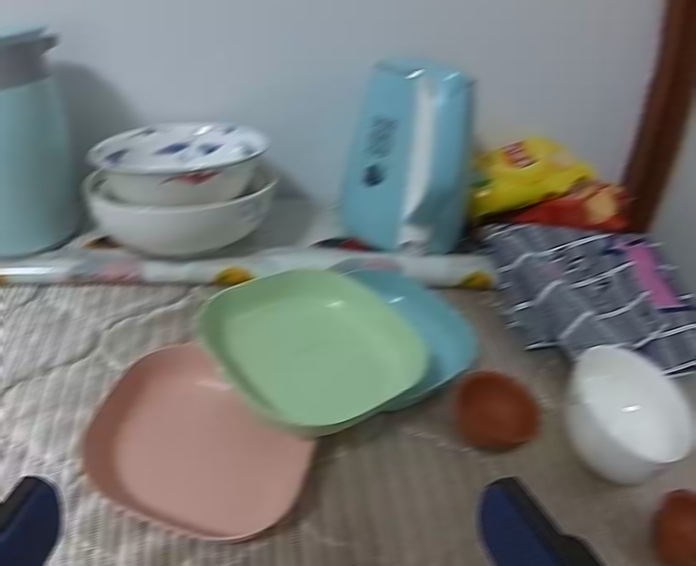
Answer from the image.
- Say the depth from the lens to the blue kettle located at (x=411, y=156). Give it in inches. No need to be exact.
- 19 in
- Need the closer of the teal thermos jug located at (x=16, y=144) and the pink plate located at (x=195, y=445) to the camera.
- the pink plate
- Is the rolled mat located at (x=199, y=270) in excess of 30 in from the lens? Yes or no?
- no
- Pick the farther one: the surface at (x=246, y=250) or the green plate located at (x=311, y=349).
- the surface at (x=246, y=250)
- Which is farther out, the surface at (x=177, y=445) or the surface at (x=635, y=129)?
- the surface at (x=635, y=129)
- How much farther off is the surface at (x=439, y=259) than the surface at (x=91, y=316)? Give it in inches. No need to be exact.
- 4 in
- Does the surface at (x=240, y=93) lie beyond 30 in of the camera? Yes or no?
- no
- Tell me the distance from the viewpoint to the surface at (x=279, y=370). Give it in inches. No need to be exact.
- 13 in
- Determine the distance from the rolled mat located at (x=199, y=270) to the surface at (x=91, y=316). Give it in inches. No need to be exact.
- 4 in
